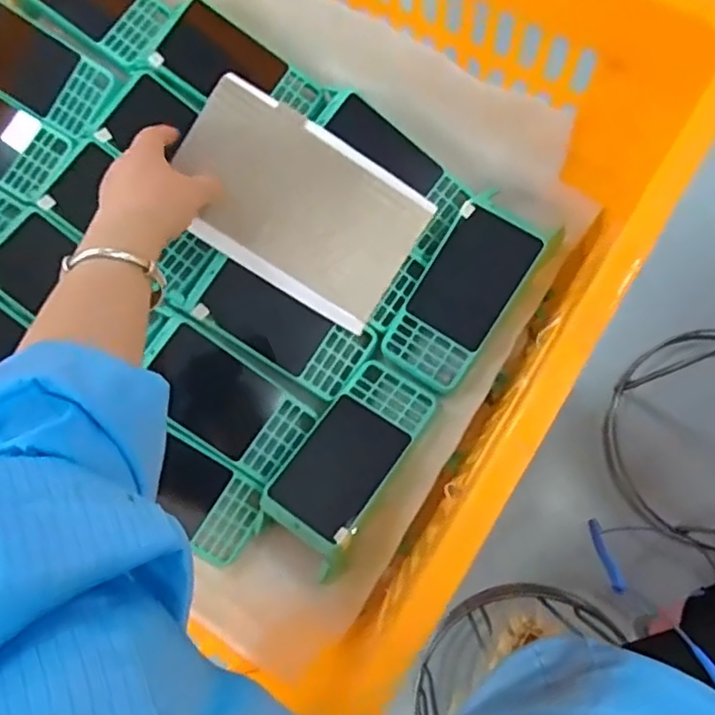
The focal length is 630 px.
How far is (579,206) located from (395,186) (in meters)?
0.155

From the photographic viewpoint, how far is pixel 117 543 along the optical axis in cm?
22.9

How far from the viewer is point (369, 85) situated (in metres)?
0.553

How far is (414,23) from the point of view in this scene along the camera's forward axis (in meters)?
0.469

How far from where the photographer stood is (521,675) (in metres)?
0.473

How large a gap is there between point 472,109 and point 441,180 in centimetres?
6.4

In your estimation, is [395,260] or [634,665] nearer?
[634,665]

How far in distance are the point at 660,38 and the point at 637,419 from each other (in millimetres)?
822

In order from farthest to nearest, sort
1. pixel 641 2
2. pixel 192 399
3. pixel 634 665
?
pixel 192 399 > pixel 634 665 > pixel 641 2

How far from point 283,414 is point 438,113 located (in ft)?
0.946

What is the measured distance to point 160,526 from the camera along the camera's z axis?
250 millimetres

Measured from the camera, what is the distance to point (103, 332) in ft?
1.148

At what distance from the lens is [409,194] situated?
1.686ft

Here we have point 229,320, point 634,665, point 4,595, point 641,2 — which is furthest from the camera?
point 229,320

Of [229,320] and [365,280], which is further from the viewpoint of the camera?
[229,320]

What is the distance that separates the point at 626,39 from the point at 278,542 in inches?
17.48

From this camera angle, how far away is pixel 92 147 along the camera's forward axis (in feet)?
1.796

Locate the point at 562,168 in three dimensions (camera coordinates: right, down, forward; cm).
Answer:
(16.7, -15.4, 51.5)

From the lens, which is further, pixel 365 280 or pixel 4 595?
pixel 365 280

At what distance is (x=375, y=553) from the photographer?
20.20 inches

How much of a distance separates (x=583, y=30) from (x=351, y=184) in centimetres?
20.0

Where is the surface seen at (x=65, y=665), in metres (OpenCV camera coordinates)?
(-0.090, 0.094, 0.194)

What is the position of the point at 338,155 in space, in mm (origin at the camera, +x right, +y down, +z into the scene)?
(-15, -162, 506)
